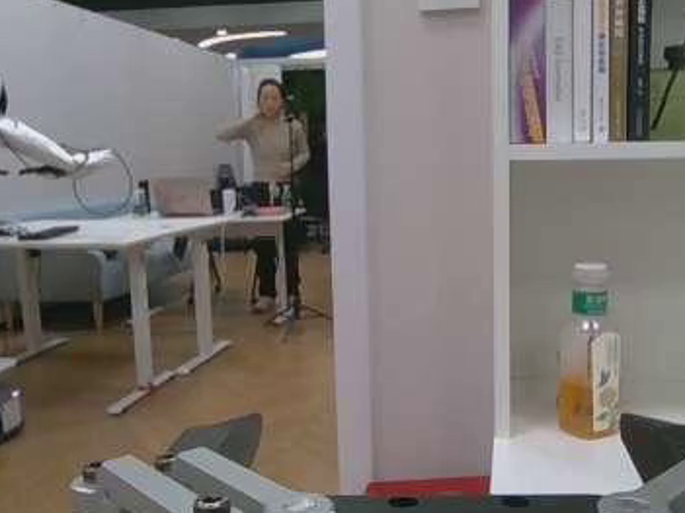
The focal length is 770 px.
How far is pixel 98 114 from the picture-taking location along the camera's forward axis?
18.275 feet

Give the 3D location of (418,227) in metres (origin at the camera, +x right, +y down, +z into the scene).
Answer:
(0.113, -0.043, 1.126)

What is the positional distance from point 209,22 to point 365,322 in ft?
18.706

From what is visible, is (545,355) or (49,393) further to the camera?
(49,393)

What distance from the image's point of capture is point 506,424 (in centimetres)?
88.8

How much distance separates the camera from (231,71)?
22.862ft

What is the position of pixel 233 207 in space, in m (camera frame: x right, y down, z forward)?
(-0.674, -0.305, 4.854)

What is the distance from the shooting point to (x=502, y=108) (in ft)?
2.745

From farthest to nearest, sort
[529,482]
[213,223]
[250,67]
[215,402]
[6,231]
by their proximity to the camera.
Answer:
[250,67], [213,223], [6,231], [215,402], [529,482]

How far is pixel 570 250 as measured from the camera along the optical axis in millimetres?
1075

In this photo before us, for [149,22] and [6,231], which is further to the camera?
[149,22]

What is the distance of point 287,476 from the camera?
2575 millimetres

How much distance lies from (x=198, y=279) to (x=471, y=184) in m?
3.022

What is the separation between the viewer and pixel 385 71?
110.5 cm

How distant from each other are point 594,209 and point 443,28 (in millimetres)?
334

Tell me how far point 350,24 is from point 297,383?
2713 mm

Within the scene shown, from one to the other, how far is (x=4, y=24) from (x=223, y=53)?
2266 millimetres

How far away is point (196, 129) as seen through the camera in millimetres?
6422

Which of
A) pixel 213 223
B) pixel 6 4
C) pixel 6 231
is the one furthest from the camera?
pixel 6 4

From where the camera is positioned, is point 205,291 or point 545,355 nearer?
point 545,355

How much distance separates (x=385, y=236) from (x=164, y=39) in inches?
228.38

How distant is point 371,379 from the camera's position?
1.170m

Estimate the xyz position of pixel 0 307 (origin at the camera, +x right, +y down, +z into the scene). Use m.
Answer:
(-2.050, 0.305, 4.786)
